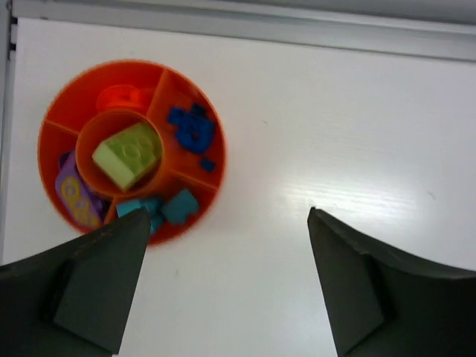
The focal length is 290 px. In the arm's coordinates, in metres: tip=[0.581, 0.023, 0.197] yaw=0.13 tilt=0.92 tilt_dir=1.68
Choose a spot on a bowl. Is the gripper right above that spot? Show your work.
Bowl: pixel (71, 111)
Spot straight below the gripper: (230, 203)
Offset right in the image ≈ -0.131 m
Offset up in the image ≈ 0.079 m
Image right, in the arm's axes = (cos(yaw), sin(yaw)) = (cos(0.13), sin(0.13)) = (0.992, 0.130)
Image up, in the arm's axes = (-sin(yaw), cos(yaw)) = (-0.130, 0.992)
Move = offset right · image right + offset up · image up = -0.131 · (0.992, 0.130) + 0.079 · (-0.130, 0.992) = (-0.140, 0.061) m
New position = tip + move = (0.581, 0.023) + (-0.140, 0.061) = (0.441, 0.084) m
Distance to move = √((-0.140)² + 0.061²) = 0.153 m
Lined up (within 0.02 m)? 0.153 ≥ 0.02, so no
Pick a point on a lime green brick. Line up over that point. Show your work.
Lime green brick: pixel (128, 154)
Spot straight below the gripper: (230, 203)
Offset right in the image ≈ -0.073 m
Offset up in the image ≈ 0.039 m
Image right, in the arm's axes = (cos(yaw), sin(yaw)) = (cos(0.13), sin(0.13)) = (0.992, 0.130)
Image up, in the arm's axes = (-sin(yaw), cos(yaw)) = (-0.130, 0.992)
Move = offset right · image right + offset up · image up = -0.073 · (0.992, 0.130) + 0.039 · (-0.130, 0.992) = (-0.077, 0.029) m
New position = tip + move = (0.581, 0.023) + (-0.077, 0.029) = (0.504, 0.052) m
Distance to move = √((-0.077)² + 0.029²) = 0.082 m
Lined up already (within 0.02 m)? 0.082 ≥ 0.02, so no
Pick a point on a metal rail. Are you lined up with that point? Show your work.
Metal rail: pixel (297, 33)
Spot straight below the gripper: (230, 203)
Offset right in the image ≈ 0.077 m
Offset up in the image ≈ 0.191 m
Image right, in the arm's axes = (cos(yaw), sin(yaw)) = (cos(0.13), sin(0.13)) = (0.992, 0.130)
Image up, in the arm's axes = (-sin(yaw), cos(yaw)) = (-0.130, 0.992)
Move = offset right · image right + offset up · image up = 0.077 · (0.992, 0.130) + 0.191 · (-0.130, 0.992) = (0.052, 0.199) m
New position = tip + move = (0.581, 0.023) + (0.052, 0.199) = (0.633, 0.222) m
Distance to move = √(0.052² + 0.199²) = 0.206 m
Lined up (within 0.02 m)? 0.206 ≥ 0.02, so no
